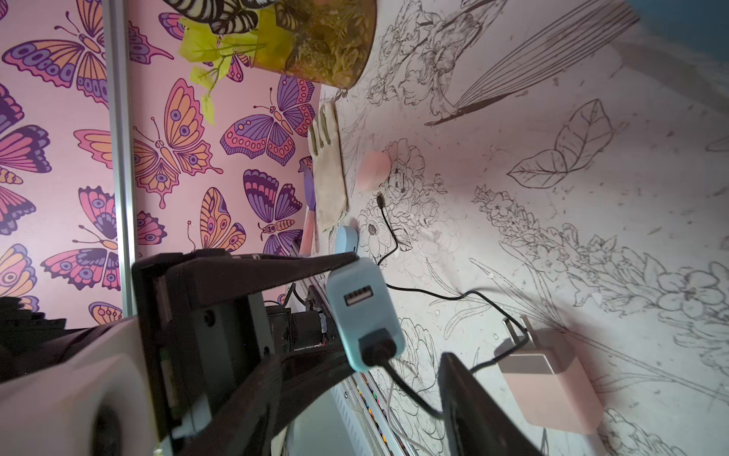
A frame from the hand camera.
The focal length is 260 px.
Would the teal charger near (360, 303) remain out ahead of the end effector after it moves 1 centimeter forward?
Yes
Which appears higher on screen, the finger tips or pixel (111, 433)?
The finger tips
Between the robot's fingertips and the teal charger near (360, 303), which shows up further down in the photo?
The robot's fingertips
